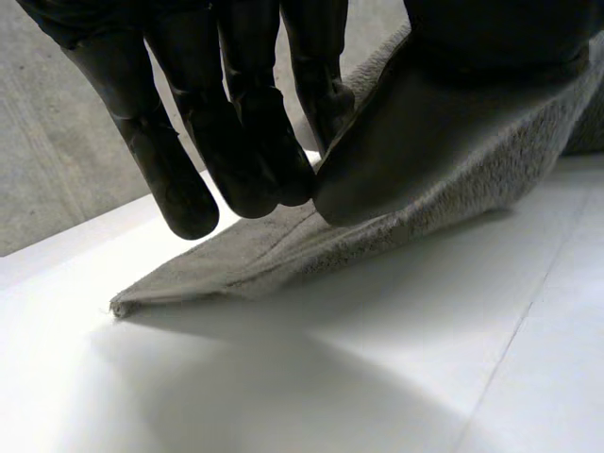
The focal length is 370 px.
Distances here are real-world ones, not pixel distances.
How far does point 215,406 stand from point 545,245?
0.175 meters

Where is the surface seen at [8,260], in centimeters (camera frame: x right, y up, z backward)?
(-35.0, -3.7, -43.6)

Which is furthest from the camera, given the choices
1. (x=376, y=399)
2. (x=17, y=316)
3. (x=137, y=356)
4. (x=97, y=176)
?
(x=97, y=176)

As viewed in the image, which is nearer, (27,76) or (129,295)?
(129,295)

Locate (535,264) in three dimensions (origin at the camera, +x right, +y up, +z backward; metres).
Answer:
(0.112, -0.017, -0.177)

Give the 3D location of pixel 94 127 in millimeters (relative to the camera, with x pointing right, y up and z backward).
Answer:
(-292, 143, -517)

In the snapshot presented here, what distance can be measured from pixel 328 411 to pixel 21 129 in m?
0.525

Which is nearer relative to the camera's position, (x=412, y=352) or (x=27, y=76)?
(x=412, y=352)

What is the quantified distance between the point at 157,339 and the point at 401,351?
130 millimetres

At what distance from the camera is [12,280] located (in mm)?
363

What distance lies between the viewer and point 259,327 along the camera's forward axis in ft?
0.610

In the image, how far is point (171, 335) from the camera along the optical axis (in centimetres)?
20.0

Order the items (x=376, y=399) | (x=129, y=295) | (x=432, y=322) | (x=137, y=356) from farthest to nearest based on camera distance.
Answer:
(x=129, y=295), (x=137, y=356), (x=432, y=322), (x=376, y=399)

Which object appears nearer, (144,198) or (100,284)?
(100,284)

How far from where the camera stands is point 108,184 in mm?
537

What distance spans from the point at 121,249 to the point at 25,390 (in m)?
0.183

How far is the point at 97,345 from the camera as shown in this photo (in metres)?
0.212

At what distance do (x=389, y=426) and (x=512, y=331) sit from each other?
0.063 meters

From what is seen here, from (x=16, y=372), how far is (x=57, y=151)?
372 mm

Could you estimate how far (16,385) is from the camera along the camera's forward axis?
19.9 cm

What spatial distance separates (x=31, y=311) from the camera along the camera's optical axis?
282 millimetres

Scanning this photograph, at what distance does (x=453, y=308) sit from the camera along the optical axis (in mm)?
163

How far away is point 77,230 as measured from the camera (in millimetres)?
481
